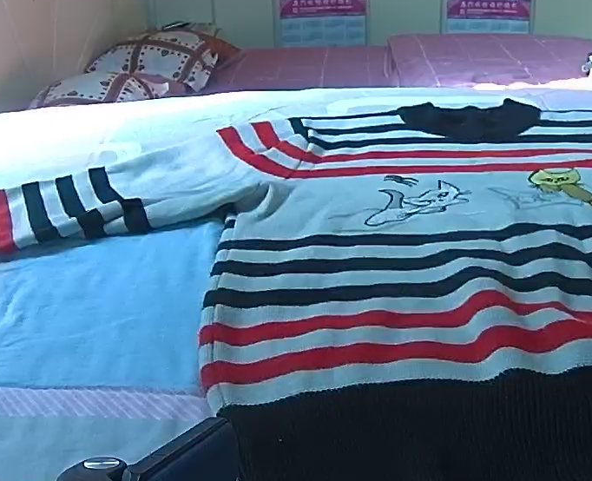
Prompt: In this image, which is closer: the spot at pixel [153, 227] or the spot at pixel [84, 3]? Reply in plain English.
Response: The spot at pixel [153, 227] is nearer the lens.

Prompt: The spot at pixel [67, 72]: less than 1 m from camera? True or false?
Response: False.

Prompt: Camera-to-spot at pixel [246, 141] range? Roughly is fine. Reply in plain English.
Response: Around 0.7 m.

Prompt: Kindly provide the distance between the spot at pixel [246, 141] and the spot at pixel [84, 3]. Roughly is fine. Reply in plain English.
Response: 1.7 m

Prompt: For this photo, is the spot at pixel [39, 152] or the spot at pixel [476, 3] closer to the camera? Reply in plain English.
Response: Closer: the spot at pixel [39, 152]

